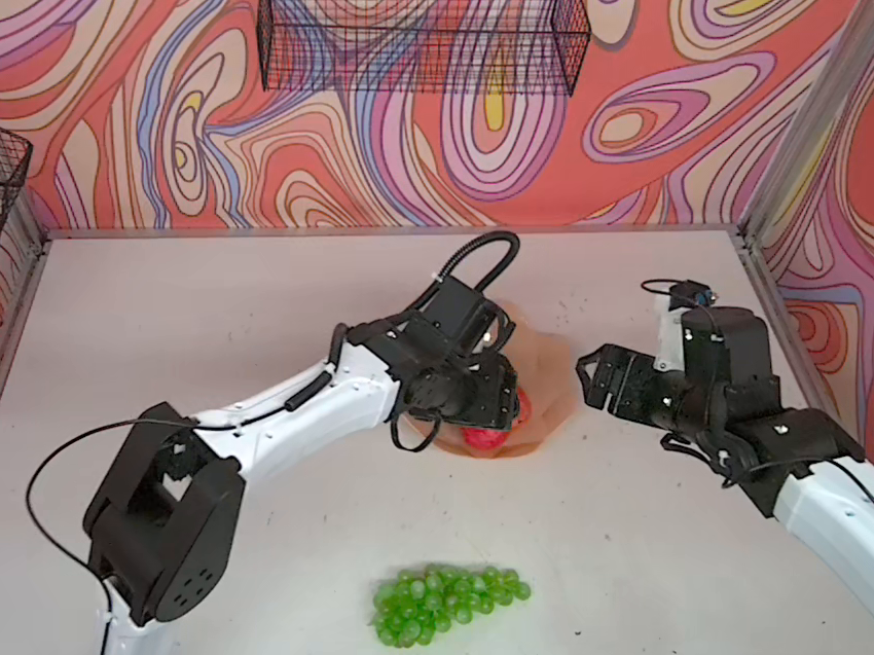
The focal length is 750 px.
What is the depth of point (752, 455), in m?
0.575
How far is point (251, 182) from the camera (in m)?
1.205
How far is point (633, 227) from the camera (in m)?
1.291
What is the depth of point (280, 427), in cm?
54.9
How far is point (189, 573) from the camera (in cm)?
50.5
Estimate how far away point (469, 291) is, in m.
0.706
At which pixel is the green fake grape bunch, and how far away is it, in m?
(419, 605), 0.809 m
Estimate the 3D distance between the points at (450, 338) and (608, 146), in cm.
62.2
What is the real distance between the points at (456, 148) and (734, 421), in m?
0.670
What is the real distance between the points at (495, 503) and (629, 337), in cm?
35.1
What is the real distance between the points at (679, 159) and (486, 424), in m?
0.652
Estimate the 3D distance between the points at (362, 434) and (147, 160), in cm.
72.5
